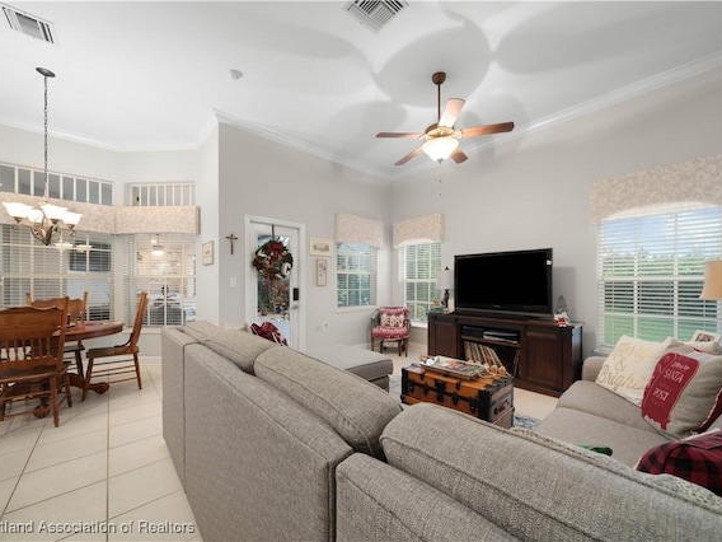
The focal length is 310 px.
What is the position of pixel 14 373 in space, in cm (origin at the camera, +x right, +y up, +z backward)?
(-271, -80, -254)

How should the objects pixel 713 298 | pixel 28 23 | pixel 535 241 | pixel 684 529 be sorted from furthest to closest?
pixel 535 241, pixel 28 23, pixel 713 298, pixel 684 529

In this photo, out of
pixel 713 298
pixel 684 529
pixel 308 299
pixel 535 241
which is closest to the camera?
pixel 684 529

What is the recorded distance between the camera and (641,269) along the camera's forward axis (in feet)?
10.3

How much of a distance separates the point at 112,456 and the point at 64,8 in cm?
326

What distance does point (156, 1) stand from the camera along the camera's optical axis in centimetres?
230

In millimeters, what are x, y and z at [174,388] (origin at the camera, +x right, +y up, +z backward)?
(-1077, -682, -1848)

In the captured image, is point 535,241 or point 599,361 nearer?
point 599,361

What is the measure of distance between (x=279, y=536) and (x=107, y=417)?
9.33 ft

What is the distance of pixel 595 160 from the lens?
341 cm

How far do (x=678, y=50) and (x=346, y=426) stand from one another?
159 inches

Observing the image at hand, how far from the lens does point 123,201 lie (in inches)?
182

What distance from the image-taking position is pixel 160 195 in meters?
4.72

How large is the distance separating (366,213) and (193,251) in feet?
9.04

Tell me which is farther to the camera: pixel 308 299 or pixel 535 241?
pixel 308 299

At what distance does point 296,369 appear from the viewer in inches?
42.7

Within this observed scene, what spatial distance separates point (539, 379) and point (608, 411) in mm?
1782

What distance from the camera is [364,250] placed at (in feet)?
18.1

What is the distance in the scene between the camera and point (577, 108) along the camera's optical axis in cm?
346

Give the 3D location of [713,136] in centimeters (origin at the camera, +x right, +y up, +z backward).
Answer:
(318, 121, -272)

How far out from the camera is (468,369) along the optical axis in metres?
2.38

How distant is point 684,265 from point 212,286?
5082mm
